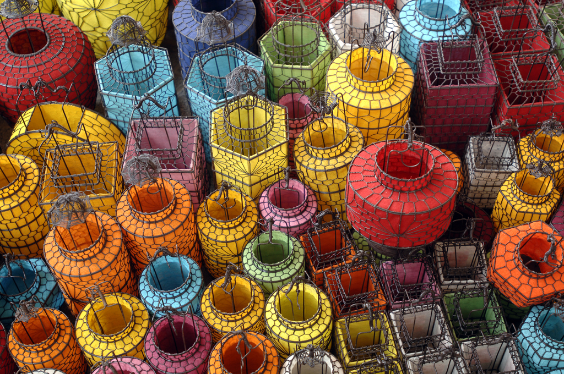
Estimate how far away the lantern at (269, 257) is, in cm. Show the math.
Endpoints: (260, 233), (302, 276)
Physical span ≈ 13.1 cm
Span in the image = √((302 − 260)² + (276 − 233)²) = 60 px
Focal length ≈ 810 px
Distance = focal length × physical span ÷ span in the image = 810 × 13.1 ÷ 60 = 176.8 cm
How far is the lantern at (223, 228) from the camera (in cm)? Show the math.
Endpoints: (223, 180), (223, 275)
Physical span ≈ 21.2 cm
Span in the image = 275 − 180 = 95 px
Distance = focal length × physical span ÷ span in the image = 810 × 21.2 ÷ 95 = 180.8 cm
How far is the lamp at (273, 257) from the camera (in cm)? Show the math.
Endpoints: (257, 236), (302, 275)
Physical span ≈ 13.2 cm
Span in the image = √((302 − 257)² + (275 − 236)²) = 60 px
Distance = focal length × physical span ÷ span in the image = 810 × 13.2 ÷ 60 = 178.2 cm
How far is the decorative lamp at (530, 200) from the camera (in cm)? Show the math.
Endpoints: (491, 215), (561, 196)
Physical span ≈ 16.3 cm
Span in the image = √((561 − 491)² + (215 − 196)²) = 73 px
Distance = focal length × physical span ÷ span in the image = 810 × 16.3 ÷ 73 = 180.9 cm
